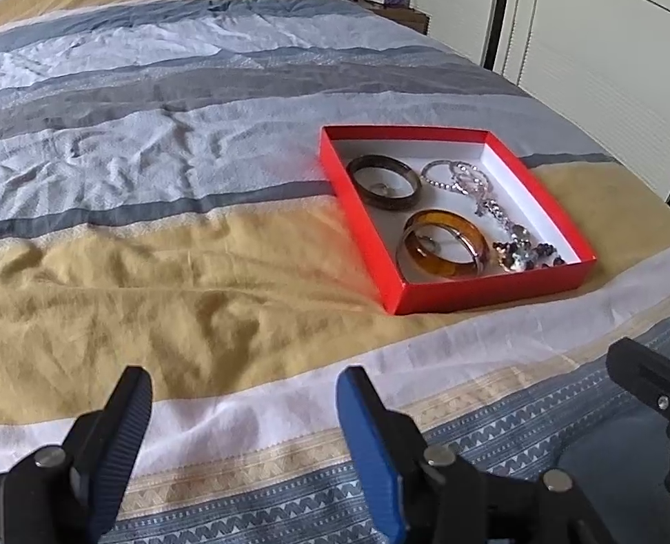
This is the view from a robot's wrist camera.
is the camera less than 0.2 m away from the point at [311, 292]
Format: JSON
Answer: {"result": false}
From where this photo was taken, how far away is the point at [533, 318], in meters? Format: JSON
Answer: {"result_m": 0.295}
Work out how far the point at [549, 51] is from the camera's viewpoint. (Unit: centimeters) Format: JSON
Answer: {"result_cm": 122.9}
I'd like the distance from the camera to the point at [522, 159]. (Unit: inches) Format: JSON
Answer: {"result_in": 19.2}
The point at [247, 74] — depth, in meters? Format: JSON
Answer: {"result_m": 0.569}
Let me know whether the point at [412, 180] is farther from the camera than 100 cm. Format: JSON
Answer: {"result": false}
